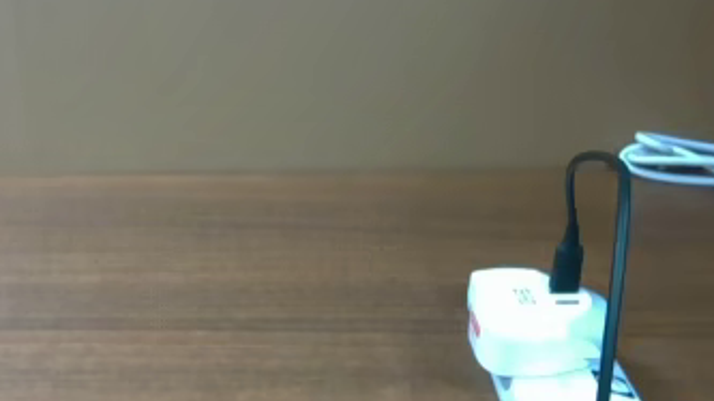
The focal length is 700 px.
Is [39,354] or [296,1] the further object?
[296,1]

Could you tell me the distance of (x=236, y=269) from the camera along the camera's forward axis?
49.3 centimetres

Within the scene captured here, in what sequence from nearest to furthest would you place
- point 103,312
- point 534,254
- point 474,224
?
1. point 103,312
2. point 534,254
3. point 474,224

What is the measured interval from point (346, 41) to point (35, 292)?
323 millimetres

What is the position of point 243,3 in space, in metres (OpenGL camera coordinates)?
(-0.097, 0.167, -0.581)

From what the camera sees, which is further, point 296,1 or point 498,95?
point 498,95

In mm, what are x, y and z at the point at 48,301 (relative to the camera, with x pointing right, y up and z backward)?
(-203, -66, -449)

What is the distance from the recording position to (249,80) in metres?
0.611

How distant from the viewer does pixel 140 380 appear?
1.261 ft

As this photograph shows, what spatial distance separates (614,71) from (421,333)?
35.0cm

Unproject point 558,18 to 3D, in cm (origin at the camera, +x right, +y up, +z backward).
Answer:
(17.7, 16.1, -61.5)

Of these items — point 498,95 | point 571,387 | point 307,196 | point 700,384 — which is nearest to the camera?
point 571,387

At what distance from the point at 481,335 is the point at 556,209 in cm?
25.4

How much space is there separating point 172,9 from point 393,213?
25.3 centimetres

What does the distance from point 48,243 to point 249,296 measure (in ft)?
0.568

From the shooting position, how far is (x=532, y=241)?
21.35 inches

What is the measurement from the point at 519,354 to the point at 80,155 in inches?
17.63

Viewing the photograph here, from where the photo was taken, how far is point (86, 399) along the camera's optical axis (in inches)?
14.52

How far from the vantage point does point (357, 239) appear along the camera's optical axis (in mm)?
537

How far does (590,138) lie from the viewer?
0.672 metres

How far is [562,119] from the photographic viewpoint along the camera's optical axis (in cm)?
65.9

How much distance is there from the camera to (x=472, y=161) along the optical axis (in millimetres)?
669

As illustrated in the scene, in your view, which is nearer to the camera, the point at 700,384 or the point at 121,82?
the point at 700,384
